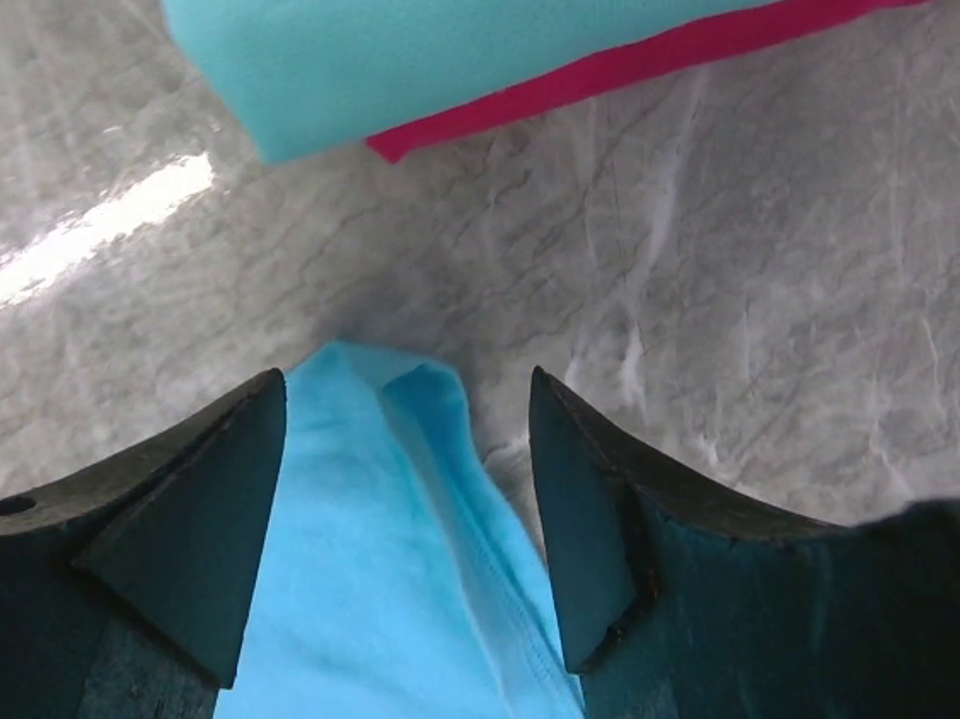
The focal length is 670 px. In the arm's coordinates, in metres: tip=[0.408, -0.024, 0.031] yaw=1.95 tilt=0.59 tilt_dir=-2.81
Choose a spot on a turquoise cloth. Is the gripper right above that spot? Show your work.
Turquoise cloth: at (401, 607)
Where the gripper would land: (404, 359)
Offset right in the image ≈ -0.002 m
Offset up in the image ≈ -0.077 m
Image right, in the arm's axes = (cos(yaw), sin(yaw)) = (cos(1.95), sin(1.95)) = (-0.370, 0.929)
Image up, in the arm's axes = (-sin(yaw), cos(yaw)) = (-0.929, -0.370)
Move = offset right × image right + offset up × image up = -0.002 × (-0.370, 0.929) + (-0.077) × (-0.929, -0.370) = (0.072, 0.027) m
Goal = tip + move = (0.408, -0.024) + (0.072, 0.027) = (0.480, 0.003) m
Length of the move = √(0.072² + 0.027²) = 0.077 m
Lined up (within 0.02 m)? 0.077 ≥ 0.02, so no
